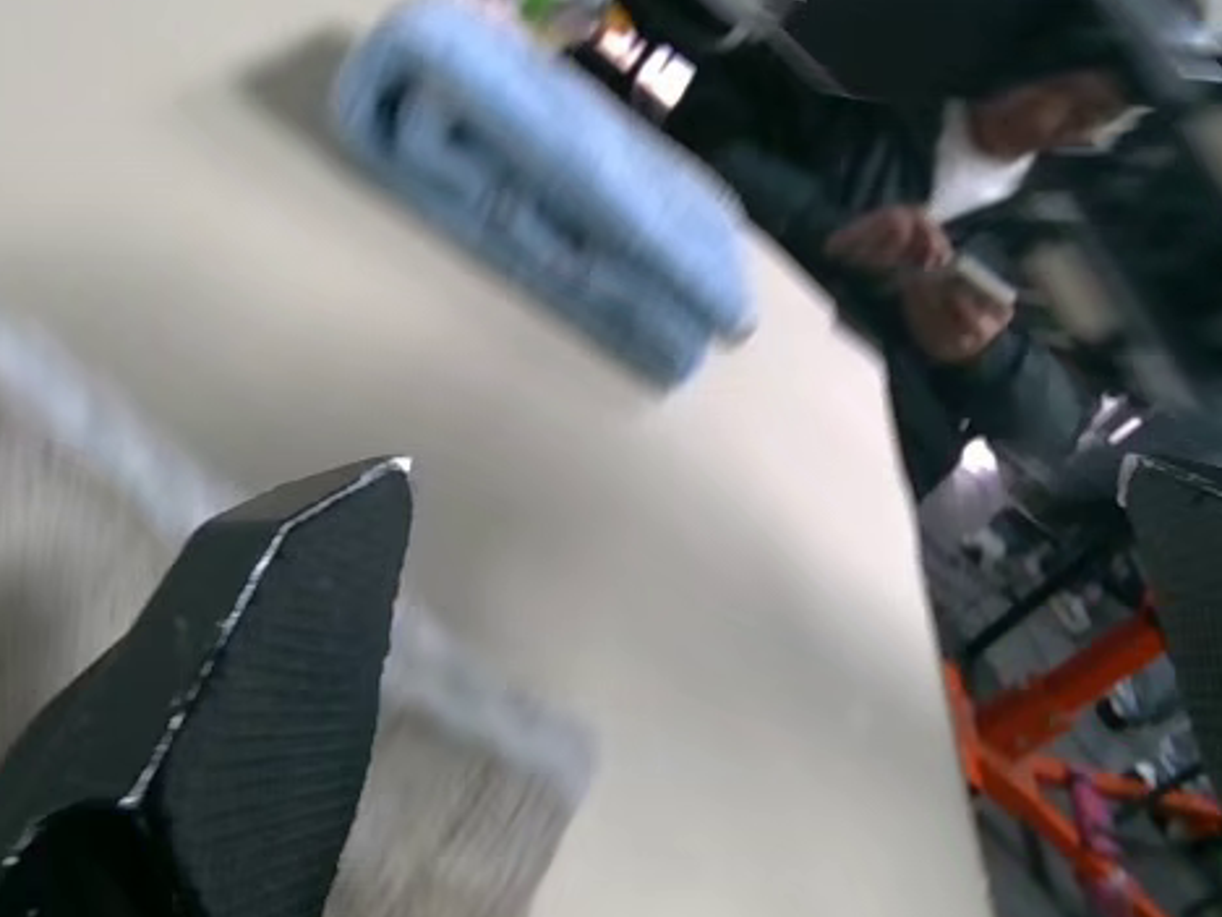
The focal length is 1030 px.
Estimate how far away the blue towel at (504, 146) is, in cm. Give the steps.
Physical size ≈ 15.9 cm
Edge pixels: (364, 45), (750, 324)
Size in the image = √((750 − 364)² + (324 − 45)²) = 476 px
Depth = focal length × physical size / size in the image = 1030 × 15.9 / 476 = 34.4 cm
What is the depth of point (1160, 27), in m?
0.181
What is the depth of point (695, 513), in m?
0.314
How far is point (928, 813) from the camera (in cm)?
27.5
